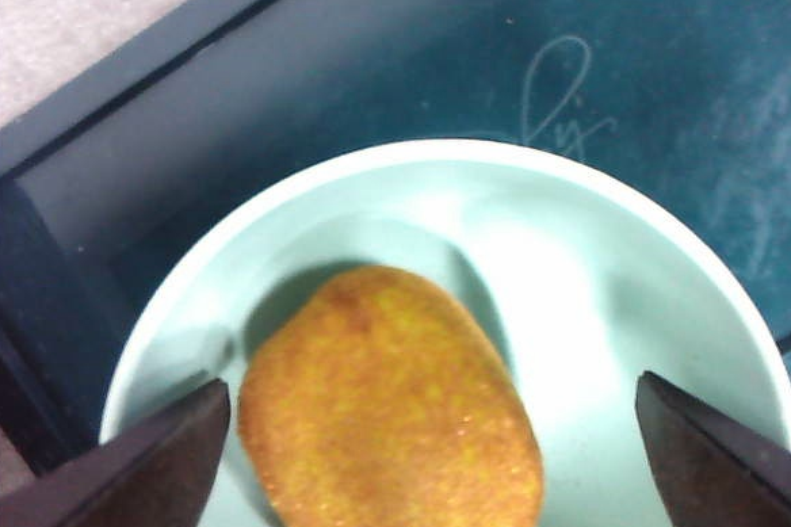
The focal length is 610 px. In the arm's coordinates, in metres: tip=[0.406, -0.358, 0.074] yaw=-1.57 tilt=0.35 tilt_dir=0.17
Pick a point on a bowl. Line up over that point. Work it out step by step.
Bowl: pixel (589, 285)
Where the gripper would land: (440, 392)
Gap right in the image ≈ 0.034 m
Gap up in the image ≈ 0.019 m
Image right, in the arm's axes = (cos(yaw), sin(yaw)) = (cos(-1.57), sin(-1.57)) = (0.001, -1.000)
Image up, in the arm's axes = (-sin(yaw), cos(yaw)) = (1.000, 0.001)
Move = gap right × image right + gap up × image up = 0.034 × (0.001, -1.000) + 0.019 × (1.000, 0.001) = (0.019, -0.034) m
New position = tip + move = (0.406, -0.358) + (0.019, -0.034) = (0.425, -0.392) m
Distance to move = √(0.019² + (-0.034)²) = 0.039 m
Lined up before the move (within 0.02 m)? 0.039 ≥ 0.02, so no
